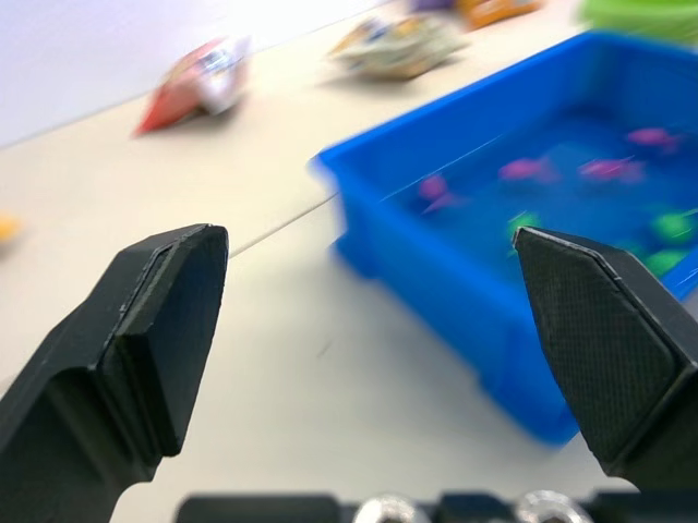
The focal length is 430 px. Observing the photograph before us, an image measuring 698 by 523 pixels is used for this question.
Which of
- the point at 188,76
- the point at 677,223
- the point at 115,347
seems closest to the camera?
the point at 115,347

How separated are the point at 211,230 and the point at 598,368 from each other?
75mm

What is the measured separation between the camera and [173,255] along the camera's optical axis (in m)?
0.071

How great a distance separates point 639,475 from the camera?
0.208 ft

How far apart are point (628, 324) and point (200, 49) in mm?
566

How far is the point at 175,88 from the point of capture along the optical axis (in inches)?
19.06

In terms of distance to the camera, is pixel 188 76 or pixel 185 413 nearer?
pixel 185 413

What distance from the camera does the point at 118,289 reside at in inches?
2.53

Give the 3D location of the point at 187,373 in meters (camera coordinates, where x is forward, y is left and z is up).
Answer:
(0.072, 0.027, -0.019)

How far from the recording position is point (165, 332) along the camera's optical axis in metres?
0.063

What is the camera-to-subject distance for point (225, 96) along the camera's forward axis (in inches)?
19.48

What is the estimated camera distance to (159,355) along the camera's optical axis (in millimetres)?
62

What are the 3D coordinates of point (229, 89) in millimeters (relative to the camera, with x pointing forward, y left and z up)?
(501, 135, 199)

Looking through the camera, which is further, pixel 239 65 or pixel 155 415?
pixel 239 65

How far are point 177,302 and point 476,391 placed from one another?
7.70 inches

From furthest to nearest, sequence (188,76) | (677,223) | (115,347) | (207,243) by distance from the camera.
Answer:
(188,76) > (677,223) > (207,243) > (115,347)

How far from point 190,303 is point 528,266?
0.070 meters

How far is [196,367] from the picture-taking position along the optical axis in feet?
0.253

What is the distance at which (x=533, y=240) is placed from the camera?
90 millimetres

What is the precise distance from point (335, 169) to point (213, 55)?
34.2cm

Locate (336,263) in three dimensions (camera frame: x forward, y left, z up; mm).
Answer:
(305, 6, -2)

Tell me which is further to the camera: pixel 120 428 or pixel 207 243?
pixel 207 243

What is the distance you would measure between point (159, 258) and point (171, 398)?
0.022m
